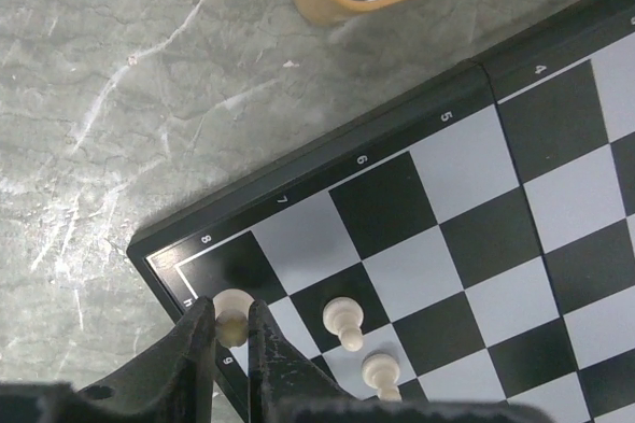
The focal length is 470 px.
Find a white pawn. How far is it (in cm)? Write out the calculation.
Position in the image: (341, 315)
Edge pixels: (343, 297), (343, 347)
Size in pixels = 347 − 297 = 50 px
Real size ≈ 2.0 cm
Depth = focal length × real size / size in pixels = 470 × 2.0 / 50 = 18.8 cm
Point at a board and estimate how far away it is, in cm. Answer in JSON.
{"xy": [497, 210], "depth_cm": 17.2}
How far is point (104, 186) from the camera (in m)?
0.182
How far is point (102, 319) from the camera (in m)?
0.206
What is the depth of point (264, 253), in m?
0.177
